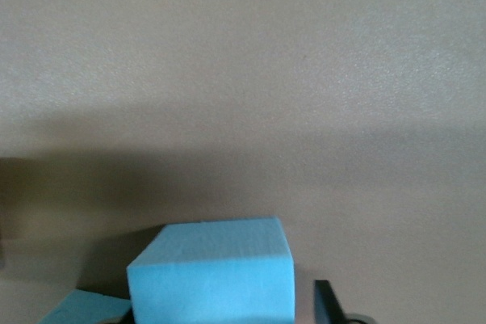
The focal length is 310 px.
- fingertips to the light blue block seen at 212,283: 58 mm
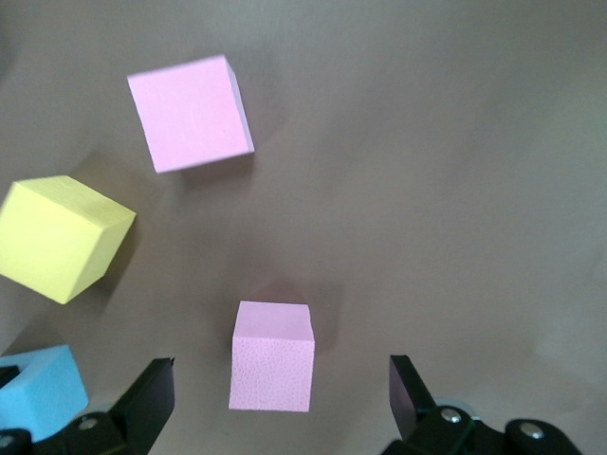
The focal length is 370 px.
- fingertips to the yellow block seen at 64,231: 170 mm
